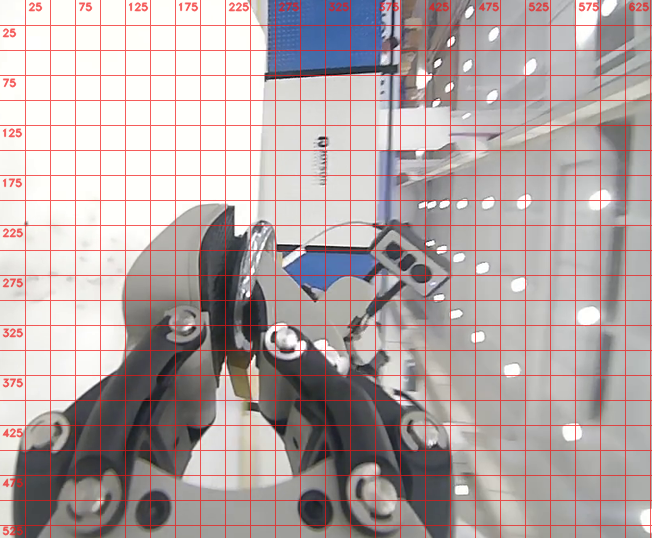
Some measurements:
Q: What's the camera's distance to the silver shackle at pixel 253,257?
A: 0.11 meters.
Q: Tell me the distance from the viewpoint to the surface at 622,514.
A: 4.16 meters.
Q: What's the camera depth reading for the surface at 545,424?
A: 5.20 meters.
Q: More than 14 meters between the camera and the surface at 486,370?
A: No.
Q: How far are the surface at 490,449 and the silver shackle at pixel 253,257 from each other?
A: 6.38 meters.
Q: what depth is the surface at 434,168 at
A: 6.08 meters.
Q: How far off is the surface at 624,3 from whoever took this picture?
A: 3.72 meters.
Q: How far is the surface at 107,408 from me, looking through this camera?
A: 0.07 meters.
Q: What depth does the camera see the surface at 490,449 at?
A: 5.63 meters.
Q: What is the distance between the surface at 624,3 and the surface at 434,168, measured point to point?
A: 2.79 meters.
